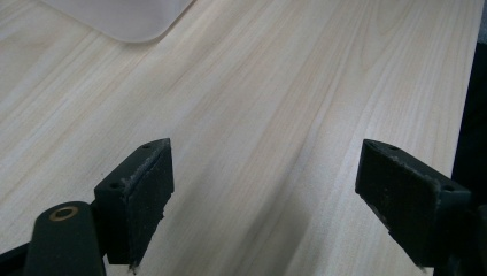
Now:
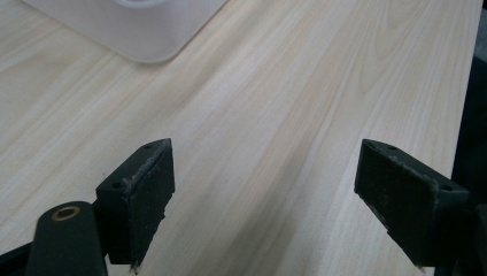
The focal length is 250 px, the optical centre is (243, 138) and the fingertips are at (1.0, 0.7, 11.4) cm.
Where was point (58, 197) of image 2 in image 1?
[44, 188]
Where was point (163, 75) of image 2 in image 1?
[152, 55]
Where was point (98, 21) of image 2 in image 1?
out of view
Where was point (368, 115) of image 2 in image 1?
[369, 94]
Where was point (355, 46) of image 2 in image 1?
[356, 20]
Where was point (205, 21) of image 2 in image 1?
out of view
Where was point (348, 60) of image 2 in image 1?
[349, 35]
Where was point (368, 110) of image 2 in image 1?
[369, 89]
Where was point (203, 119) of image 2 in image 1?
[196, 101]
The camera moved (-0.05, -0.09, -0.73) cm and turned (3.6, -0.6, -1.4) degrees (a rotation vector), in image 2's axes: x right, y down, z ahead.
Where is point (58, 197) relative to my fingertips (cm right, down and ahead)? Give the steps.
Same point in image 1: (44, 188)
Lens distortion: small
With the camera's turn undone = (44, 188) rotated by (-3.6, 0.6, 1.4) degrees = (44, 199)
Parallax in x = 44 - 58 = -14 px
Pixels from centre = 44 - 243 = -199 px
Depth = (focal length * move right - pixels from centre * move ahead) / parallax = (250 * (-0.05) - (-199) * (-0.73)) / (-14) = (-12.5 - 145.27) / (-14) = -157.77 / (-14) = 11.3 cm
Right of the camera = (x - centre x) * depth / focal length = (58 - 243) * 11.3 / 250 = -8.4 cm
Down from the camera = (y - centre y) * depth / focal length = (197 - 138) * 11.3 / 250 = 2.7 cm
From the fingertips = (right, down, depth) - fingertips = (-8.4, 2.7, 11.3) - (1.0, 0.7, 11.4) = (-9.4, 2.0, -0.1) cm
Between the fingers? no
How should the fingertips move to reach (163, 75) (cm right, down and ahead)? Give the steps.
Same point in image 1: (152, 55)
Lens distortion: small
With the camera's turn undone = (152, 55) rotated by (-3.6, 0.6, 1.4) degrees = (158, 70)
Parallax in x = 158 - 163 = -5 px, too small to triangulate
Depth ~ 16.0 cm
Right of the camera = (x - centre x) * depth / focal length = (163 - 243) * 16.0 / 250 = -5.1 cm
Down from the camera = (y - centre y) * depth / focal length = (75 - 138) * 16.0 / 250 = -4.0 cm
From the fingertips = (right, down, depth) - fingertips = (-5.1, -4.0, 16.0) - (1.0, 0.7, 11.4) = (-6.1, -4.7, 4.6) cm
Between the fingers? no
